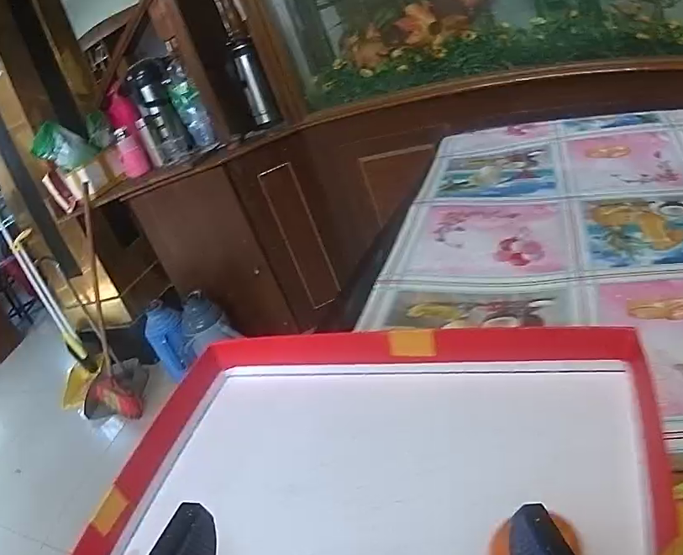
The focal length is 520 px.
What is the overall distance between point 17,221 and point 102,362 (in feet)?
2.433

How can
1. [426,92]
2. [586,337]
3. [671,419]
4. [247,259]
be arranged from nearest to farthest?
[671,419]
[586,337]
[426,92]
[247,259]

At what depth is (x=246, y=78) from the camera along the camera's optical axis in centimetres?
152.2

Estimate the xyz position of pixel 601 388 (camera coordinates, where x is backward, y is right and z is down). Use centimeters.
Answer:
(-24.0, 13.4, 5.3)

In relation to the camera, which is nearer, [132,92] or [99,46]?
[132,92]

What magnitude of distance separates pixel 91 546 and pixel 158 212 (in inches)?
59.00

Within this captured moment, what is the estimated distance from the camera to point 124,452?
162.7 centimetres

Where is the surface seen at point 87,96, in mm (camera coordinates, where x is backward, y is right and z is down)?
(-1886, -1039, -792)

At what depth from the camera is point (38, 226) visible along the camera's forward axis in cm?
190.5

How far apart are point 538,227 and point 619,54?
103.5cm

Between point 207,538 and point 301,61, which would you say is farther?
point 301,61

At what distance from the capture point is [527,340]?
0.259 metres

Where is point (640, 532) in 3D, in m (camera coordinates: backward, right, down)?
(-0.166, 0.122, 0.098)

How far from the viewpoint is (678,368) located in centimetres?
23.9

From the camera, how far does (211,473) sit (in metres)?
0.264

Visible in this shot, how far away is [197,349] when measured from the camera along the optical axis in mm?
1587

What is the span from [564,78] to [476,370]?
1130 mm

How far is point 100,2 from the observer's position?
410.3 centimetres

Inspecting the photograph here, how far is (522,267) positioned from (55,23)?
2185 millimetres

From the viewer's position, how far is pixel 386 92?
1.372m

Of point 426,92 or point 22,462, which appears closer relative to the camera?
point 426,92

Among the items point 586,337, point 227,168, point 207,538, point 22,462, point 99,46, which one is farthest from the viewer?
point 99,46

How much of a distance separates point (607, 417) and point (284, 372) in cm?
19.3
